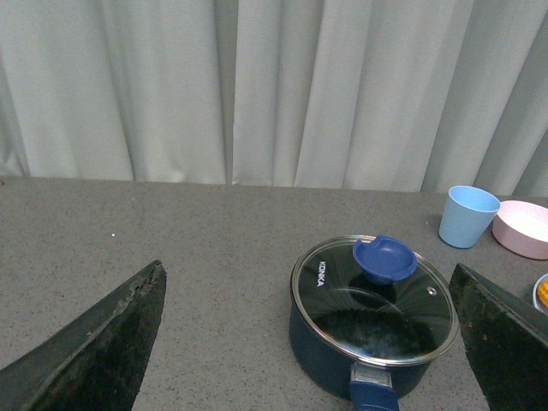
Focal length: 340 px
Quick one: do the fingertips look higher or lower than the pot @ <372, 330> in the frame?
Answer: The fingertips are higher in the frame.
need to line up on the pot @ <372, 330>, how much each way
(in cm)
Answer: About 8.2 centimetres right and 18.7 centimetres down.
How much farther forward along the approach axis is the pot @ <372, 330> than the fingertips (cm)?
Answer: The pot @ <372, 330> is 13.9 centimetres ahead.
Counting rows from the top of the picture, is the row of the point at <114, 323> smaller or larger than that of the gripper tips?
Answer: The row number is larger for the point at <114, 323>.
